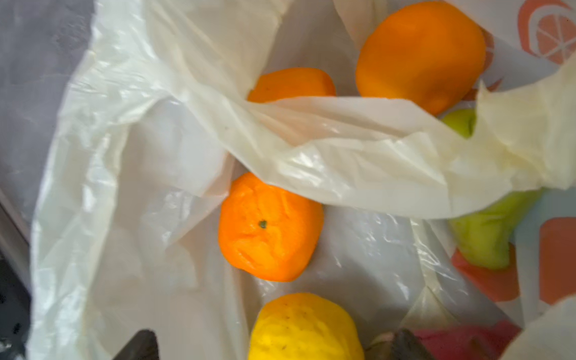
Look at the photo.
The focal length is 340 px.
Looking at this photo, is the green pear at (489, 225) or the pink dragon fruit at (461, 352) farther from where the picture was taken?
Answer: Looks like the green pear.
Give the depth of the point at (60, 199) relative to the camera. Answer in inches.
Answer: Somewhere near 5.8 in.
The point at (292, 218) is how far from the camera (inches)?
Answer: The depth is 8.8 in.
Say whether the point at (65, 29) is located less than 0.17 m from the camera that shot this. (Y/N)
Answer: N
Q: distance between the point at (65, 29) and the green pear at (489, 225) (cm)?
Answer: roughly 43.8 cm
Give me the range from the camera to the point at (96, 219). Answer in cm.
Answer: 15.4 cm.
